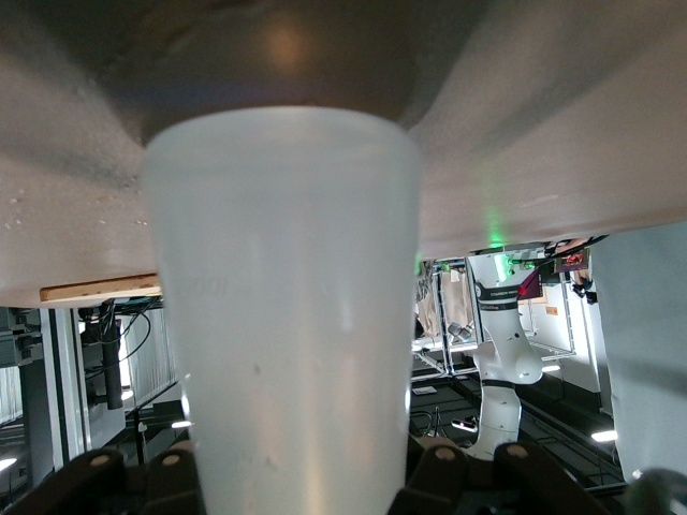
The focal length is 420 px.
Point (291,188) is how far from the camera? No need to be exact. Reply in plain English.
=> Approximately 8 cm.
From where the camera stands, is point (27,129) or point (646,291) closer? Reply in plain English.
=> I'd say point (27,129).
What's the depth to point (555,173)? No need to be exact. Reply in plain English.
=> Estimated at 21 cm.
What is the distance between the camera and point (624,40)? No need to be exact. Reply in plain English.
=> About 8 cm.
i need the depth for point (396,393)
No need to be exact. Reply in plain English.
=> Roughly 11 cm from the viewpoint.
